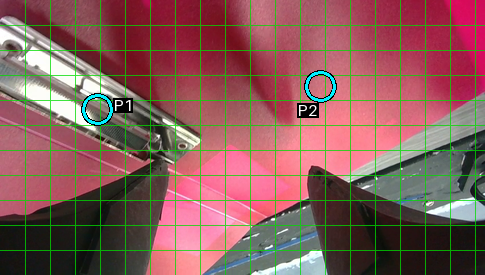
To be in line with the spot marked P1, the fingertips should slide 7.0 cm to the left.
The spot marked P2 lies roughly 6.8 cm from the fingertips.
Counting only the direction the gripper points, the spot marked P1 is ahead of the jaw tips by 1.0 cm.
